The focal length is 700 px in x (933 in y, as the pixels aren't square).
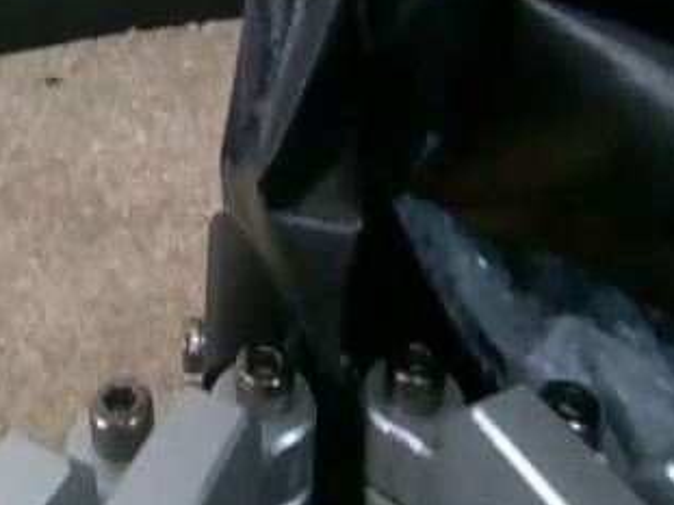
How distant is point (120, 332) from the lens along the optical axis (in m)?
0.34

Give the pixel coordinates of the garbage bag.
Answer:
(586, 55)

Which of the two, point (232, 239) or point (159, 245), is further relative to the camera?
point (159, 245)

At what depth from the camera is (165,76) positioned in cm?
44.5

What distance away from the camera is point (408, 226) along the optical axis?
11.1 cm

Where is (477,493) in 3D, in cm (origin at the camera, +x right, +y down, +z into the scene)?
(1.6, 2.1, 8.6)

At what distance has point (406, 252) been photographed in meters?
0.11

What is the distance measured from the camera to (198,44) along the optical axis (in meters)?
0.47

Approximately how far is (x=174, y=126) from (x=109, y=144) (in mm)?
41

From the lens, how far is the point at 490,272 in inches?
4.52

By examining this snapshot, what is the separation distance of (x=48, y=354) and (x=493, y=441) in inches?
11.47

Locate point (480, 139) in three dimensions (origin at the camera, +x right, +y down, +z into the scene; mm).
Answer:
(21, -13, 111)

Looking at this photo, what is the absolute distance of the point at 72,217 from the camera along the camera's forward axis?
1.226ft

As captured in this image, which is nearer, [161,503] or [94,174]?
[161,503]

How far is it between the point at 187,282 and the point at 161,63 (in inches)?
5.66

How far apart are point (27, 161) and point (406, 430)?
355mm

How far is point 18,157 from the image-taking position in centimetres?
39.1

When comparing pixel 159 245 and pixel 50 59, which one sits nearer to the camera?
pixel 159 245
